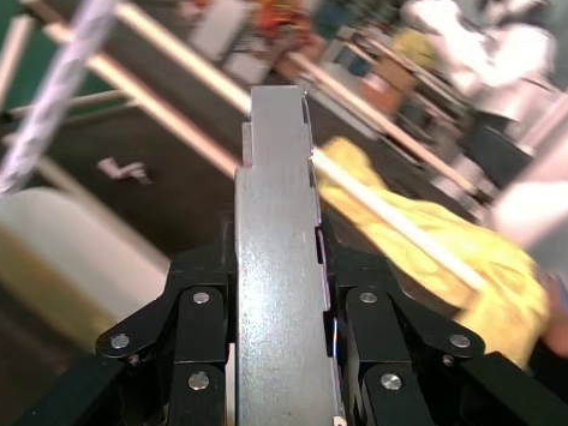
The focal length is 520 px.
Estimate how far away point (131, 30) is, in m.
1.00
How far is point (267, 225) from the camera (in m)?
0.15
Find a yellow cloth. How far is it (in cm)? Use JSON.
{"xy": [506, 310], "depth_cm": 87.8}
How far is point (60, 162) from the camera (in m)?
1.29
